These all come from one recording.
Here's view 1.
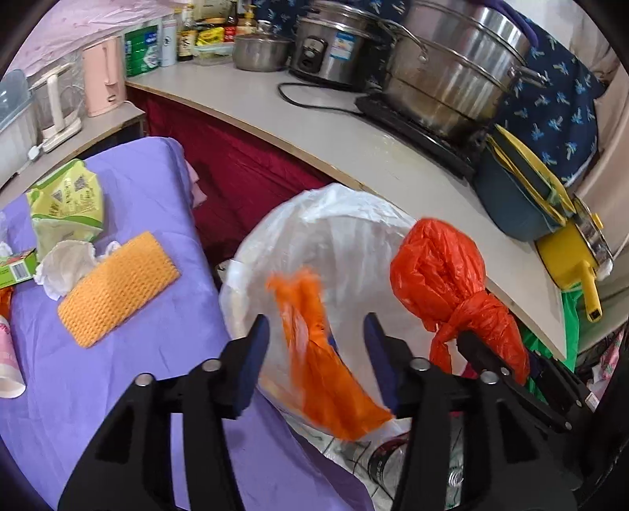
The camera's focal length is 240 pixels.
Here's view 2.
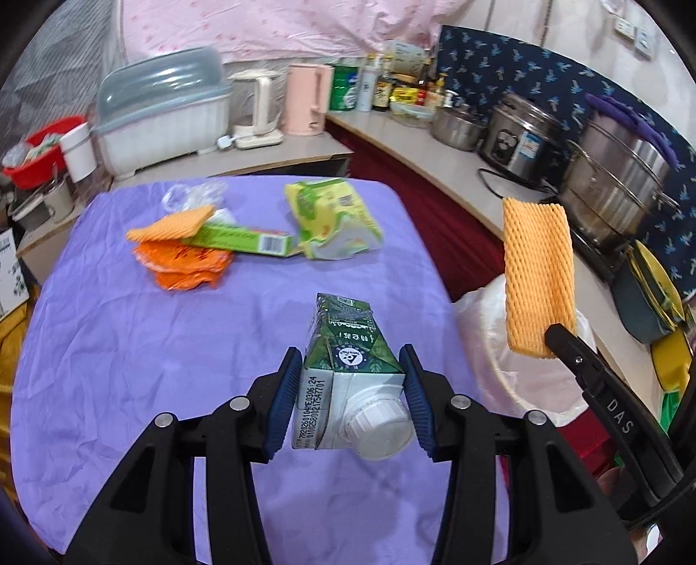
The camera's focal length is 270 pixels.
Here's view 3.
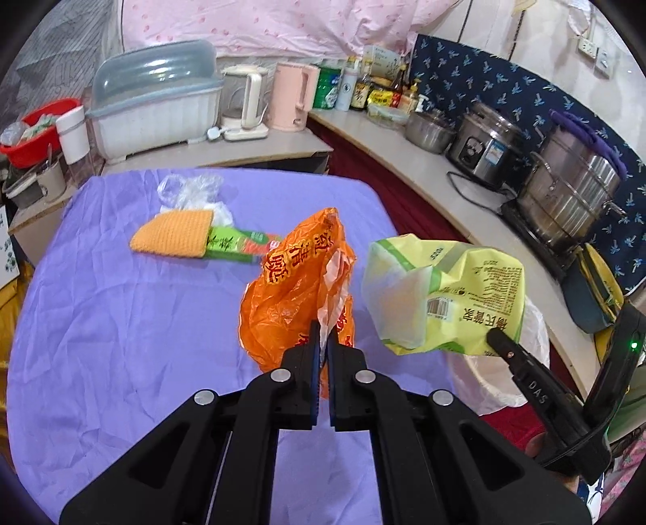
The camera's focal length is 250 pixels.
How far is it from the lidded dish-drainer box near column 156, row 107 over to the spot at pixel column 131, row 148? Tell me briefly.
Straight line: 5.3 inches.
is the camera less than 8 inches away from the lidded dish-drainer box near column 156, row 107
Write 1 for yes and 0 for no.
0
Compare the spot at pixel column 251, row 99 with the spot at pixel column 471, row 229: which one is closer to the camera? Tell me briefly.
Should be the spot at pixel column 471, row 229.
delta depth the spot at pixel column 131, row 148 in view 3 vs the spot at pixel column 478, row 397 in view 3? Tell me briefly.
Roughly 8.1 inches.
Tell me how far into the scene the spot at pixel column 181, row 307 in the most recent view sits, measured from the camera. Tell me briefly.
It's about 10.4 inches away.
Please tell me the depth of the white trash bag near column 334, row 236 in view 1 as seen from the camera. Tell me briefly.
I'd estimate 12.0 inches.
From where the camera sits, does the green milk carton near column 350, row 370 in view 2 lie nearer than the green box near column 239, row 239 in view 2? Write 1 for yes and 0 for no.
1
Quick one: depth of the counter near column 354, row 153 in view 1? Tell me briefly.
Around 13.5 inches.
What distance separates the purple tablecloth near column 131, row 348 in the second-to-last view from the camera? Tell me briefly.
Roughly 8.9 inches from the viewpoint.
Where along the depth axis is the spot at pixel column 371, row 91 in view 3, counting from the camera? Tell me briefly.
The camera is 34.4 inches from the spot at pixel column 371, row 91 in view 3.
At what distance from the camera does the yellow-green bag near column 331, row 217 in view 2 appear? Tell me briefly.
12.4 inches.
